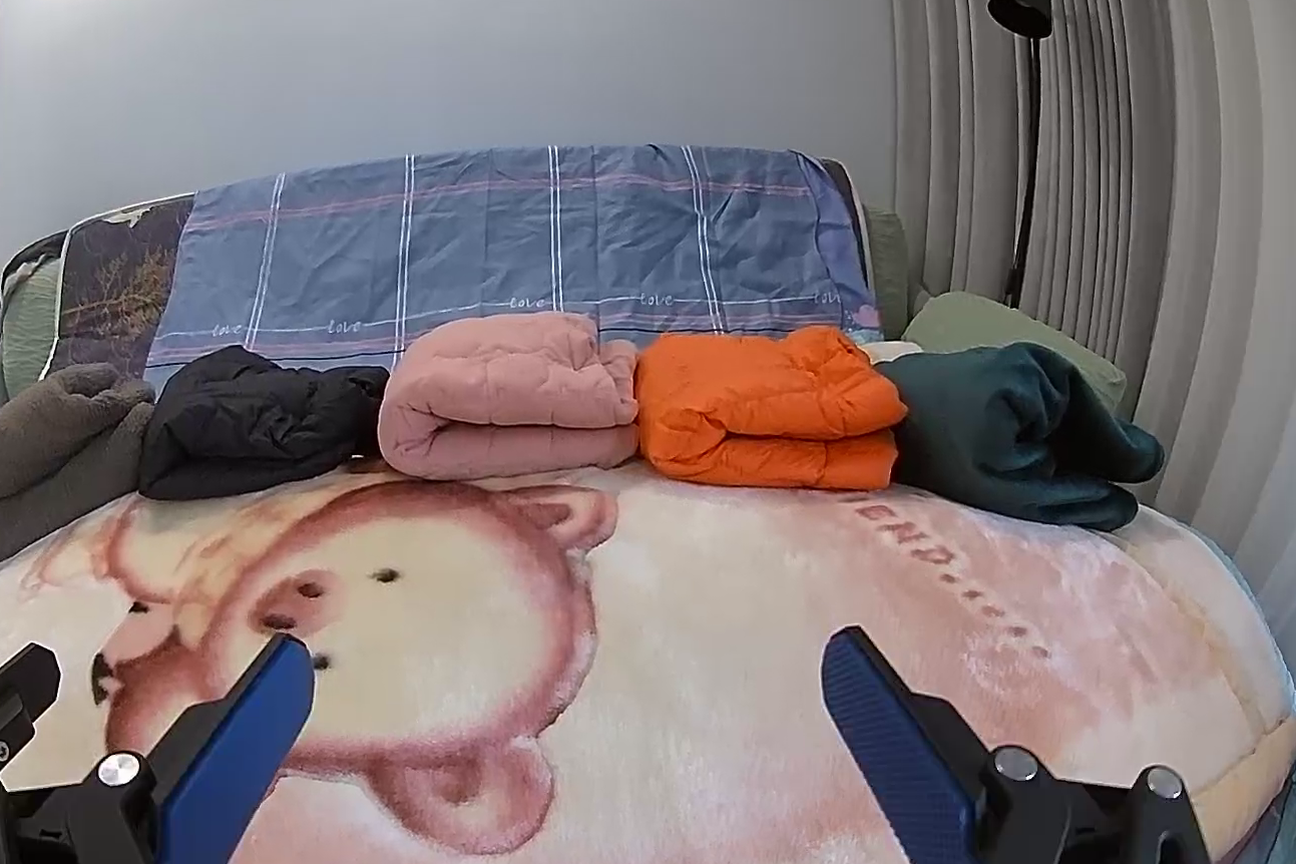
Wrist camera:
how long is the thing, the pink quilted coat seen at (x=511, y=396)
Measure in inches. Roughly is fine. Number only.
8

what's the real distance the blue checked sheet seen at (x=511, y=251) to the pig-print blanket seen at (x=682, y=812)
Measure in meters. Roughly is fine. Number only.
1.08

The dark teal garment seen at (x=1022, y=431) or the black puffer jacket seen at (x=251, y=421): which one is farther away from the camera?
black puffer jacket

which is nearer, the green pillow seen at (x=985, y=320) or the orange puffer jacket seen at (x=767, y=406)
orange puffer jacket

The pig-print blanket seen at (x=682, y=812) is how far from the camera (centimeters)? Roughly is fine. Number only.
21

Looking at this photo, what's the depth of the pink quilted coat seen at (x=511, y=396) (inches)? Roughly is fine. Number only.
18

